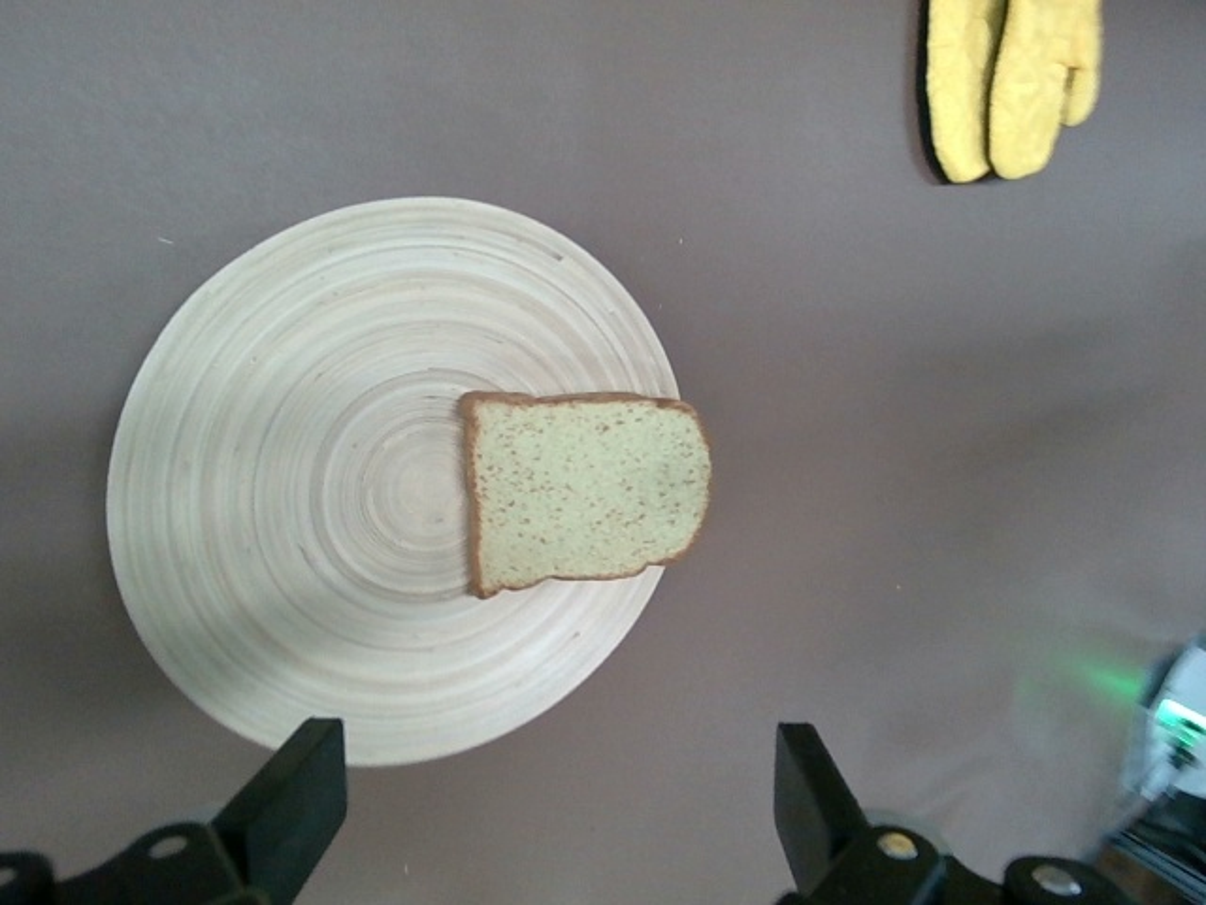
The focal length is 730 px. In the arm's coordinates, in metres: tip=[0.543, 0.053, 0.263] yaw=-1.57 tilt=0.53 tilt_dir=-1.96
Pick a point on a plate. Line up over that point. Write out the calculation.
Plate: pixel (283, 491)
Spot straight below the gripper: (352, 464)
Error right in the image ≈ -0.035 m
Error up in the image ≈ -0.007 m
Image right, in the arm's axes = (cos(yaw), sin(yaw)) = (cos(-1.57), sin(-1.57)) = (0.001, -1.000)
Image up, in the arm's axes = (-sin(yaw), cos(yaw)) = (1.000, 0.001)
Move = error right × image right + error up × image up = -0.035 × (0.001, -1.000) + (-0.007) × (1.000, 0.001) = (-0.007, 0.035) m
New position = tip + move = (0.543, 0.053) + (-0.007, 0.035) = (0.536, 0.088) m
Length of the move = √((-0.007)² + 0.035²) = 0.036 m
Lined up to begin with (within 0.02 m)? 0.036 ≥ 0.02, so no
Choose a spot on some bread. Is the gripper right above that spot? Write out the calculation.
Bread: pixel (586, 491)
Spot straight below the gripper: (352, 464)
Error right in the image ≈ 0.121 m
Error up in the image ≈ -0.027 m
Image right, in the arm's axes = (cos(yaw), sin(yaw)) = (cos(-1.57), sin(-1.57)) = (0.001, -1.000)
Image up, in the arm's axes = (-sin(yaw), cos(yaw)) = (1.000, 0.001)
Move = error right × image right + error up × image up = 0.121 × (0.001, -1.000) + (-0.027) × (1.000, 0.001) = (-0.027, -0.121) m
New position = tip + move = (0.543, 0.053) + (-0.027, -0.121) = (0.516, -0.068) m
Length of the move = √((-0.027)² + (-0.121)²) = 0.124 m
Lined up (within 0.02 m)? 0.124 ≥ 0.02, so no
